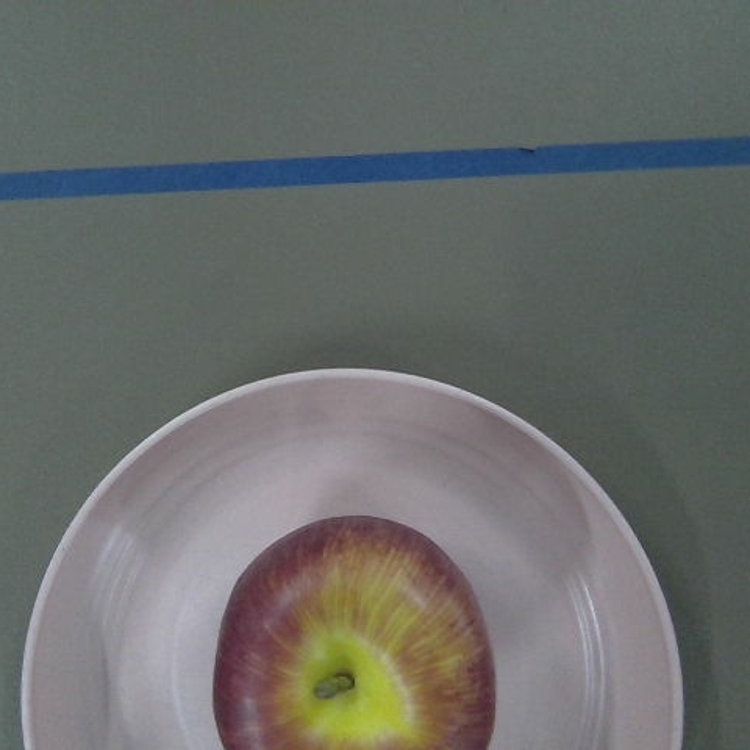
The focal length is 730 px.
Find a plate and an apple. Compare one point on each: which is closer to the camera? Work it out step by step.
Plate: at (285, 452), depth ≈ 24.4 cm
Apple: at (355, 639), depth ≈ 17.6 cm
Comparison: 17.6 < 24.4
Closer to the camera: apple
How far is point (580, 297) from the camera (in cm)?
25.2
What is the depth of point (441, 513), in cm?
24.4
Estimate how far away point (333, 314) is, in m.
0.255
